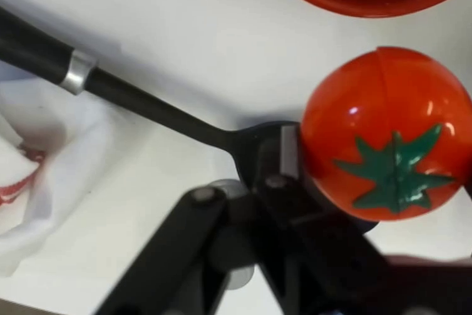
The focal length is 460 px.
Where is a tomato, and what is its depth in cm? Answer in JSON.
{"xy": [389, 128], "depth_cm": 14.3}
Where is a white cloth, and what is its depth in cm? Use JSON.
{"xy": [5, 143], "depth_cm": 25.7}
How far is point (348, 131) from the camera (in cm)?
14.6
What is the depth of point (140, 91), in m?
0.279
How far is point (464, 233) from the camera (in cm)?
42.3
